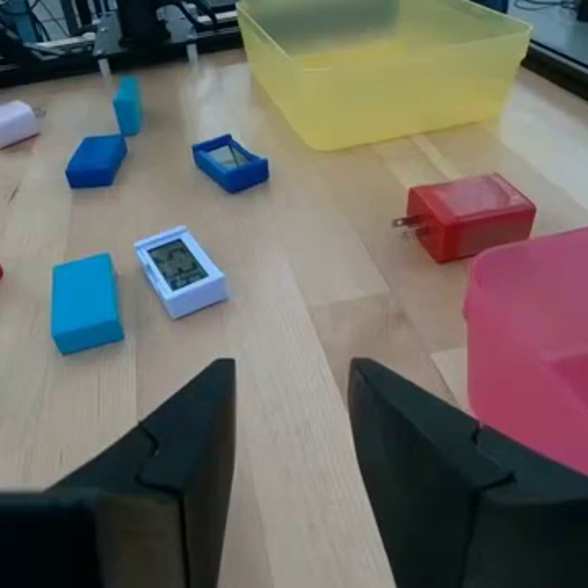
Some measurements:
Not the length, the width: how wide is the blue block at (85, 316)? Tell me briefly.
For the blue block at (85, 316), the width is 3.5 centimetres.

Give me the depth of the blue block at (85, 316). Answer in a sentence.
In this image, the depth of the blue block at (85, 316) is roughly 27.7 centimetres.

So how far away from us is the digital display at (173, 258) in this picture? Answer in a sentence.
The digital display at (173, 258) is at a depth of 30.9 centimetres.

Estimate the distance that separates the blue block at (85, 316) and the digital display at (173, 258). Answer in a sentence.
The estimated distance from the digital display at (173, 258) to the blue block at (85, 316) is 6.1 centimetres.

